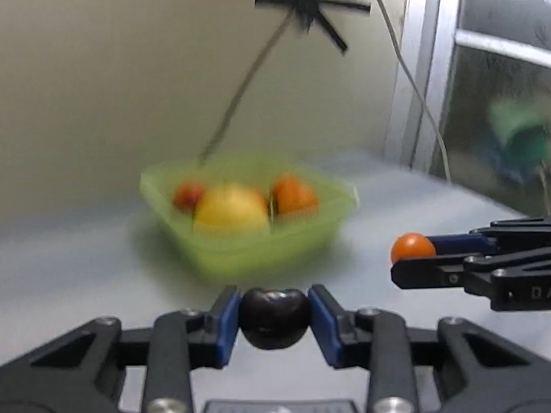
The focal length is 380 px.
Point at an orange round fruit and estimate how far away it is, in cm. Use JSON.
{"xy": [296, 195], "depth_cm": 35.8}
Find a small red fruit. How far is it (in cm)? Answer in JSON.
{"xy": [188, 195], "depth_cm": 39.0}
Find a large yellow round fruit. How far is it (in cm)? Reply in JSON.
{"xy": [232, 209], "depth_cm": 31.6}
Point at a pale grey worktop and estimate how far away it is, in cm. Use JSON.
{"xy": [14, 294], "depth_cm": 26.7}
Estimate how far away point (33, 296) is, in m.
0.269
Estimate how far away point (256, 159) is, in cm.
46.9
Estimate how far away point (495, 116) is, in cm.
62.6
